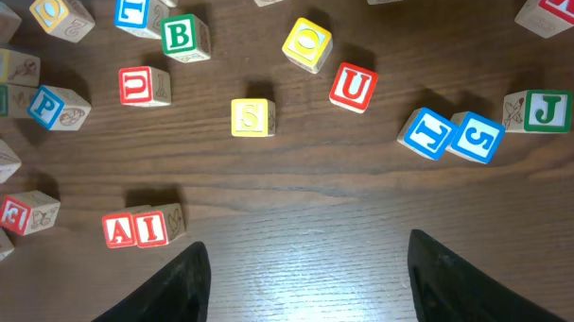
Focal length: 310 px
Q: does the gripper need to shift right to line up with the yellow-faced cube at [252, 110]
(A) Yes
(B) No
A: B
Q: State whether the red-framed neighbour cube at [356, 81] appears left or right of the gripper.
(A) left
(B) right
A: B
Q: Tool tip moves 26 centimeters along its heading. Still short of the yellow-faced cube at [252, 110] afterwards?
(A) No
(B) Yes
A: A
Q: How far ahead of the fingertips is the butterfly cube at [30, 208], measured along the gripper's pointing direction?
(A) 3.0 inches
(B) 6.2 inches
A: B
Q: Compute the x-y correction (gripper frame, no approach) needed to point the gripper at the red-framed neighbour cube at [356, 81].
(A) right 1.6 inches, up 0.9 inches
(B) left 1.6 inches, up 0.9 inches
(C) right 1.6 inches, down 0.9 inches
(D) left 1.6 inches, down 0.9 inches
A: A
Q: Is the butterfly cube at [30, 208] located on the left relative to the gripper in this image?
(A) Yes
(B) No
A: A
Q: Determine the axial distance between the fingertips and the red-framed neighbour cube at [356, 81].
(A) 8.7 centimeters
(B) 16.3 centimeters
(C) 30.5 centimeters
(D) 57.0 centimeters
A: B
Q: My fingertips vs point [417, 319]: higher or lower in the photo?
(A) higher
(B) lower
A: A
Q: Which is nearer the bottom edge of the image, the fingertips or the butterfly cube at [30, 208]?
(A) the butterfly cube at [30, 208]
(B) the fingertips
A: B
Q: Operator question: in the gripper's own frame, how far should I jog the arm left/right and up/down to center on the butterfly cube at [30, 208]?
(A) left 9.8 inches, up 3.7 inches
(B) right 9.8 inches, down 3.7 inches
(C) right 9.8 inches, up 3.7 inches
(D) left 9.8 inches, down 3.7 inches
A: D
